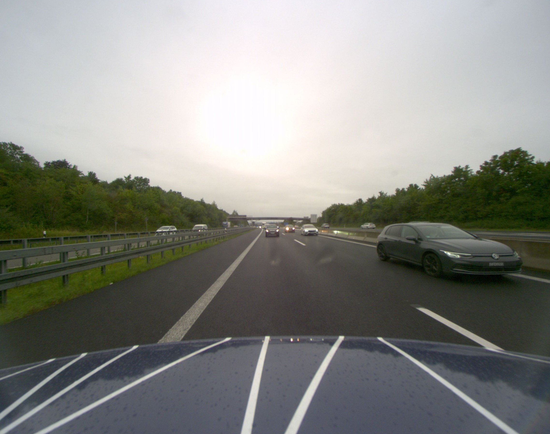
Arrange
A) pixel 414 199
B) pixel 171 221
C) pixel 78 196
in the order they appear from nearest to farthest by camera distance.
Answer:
pixel 78 196
pixel 414 199
pixel 171 221

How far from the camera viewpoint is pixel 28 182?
34.4 metres

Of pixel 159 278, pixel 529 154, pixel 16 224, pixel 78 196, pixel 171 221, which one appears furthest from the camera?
pixel 171 221

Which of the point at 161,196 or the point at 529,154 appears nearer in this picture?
the point at 529,154

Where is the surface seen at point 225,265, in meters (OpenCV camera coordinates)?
(-2.10, 2.07, 9.06)

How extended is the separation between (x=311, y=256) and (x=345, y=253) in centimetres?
213

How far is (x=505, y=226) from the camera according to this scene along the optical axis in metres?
32.7

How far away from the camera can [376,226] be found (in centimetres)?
5049

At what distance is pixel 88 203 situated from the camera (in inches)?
1745

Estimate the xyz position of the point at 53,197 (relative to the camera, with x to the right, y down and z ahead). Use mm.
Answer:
(-38839, -3247, 37239)

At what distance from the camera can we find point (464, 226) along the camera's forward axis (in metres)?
38.8

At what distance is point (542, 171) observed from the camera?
121 ft

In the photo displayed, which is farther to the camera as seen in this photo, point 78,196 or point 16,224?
point 78,196

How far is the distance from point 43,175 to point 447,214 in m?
81.1

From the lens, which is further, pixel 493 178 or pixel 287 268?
pixel 493 178

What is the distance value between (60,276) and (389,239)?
32.4ft

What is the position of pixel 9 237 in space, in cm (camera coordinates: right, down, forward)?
(-2187, 170, 1726)

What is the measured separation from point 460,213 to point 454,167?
35.5 feet

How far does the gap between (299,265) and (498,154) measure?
49.1 metres

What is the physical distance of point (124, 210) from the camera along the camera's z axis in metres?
52.8

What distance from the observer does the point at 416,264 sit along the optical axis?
6540 mm

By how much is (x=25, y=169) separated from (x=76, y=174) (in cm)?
874

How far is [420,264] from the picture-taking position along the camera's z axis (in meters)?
6.38
